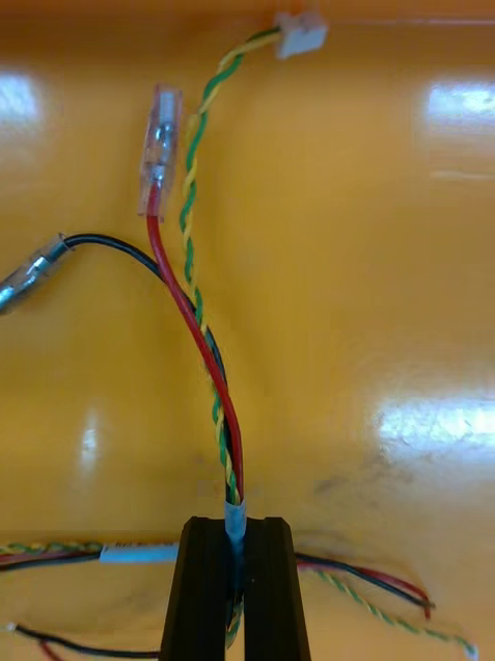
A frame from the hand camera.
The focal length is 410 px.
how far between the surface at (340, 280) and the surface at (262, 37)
It comes to 4.9 centimetres.
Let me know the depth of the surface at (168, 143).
Roughly 7.7 centimetres from the viewpoint.
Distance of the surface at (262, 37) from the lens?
Roughly 7.0 centimetres.
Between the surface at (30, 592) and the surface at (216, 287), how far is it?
Somewhere around 11.8 centimetres.
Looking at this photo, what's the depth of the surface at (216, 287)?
I'd say 9.1 centimetres.
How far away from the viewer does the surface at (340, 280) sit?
Looks like 9.2 centimetres.
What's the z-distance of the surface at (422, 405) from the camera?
I'd estimate 10.8 centimetres.
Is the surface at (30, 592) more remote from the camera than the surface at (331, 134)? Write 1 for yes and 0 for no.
1
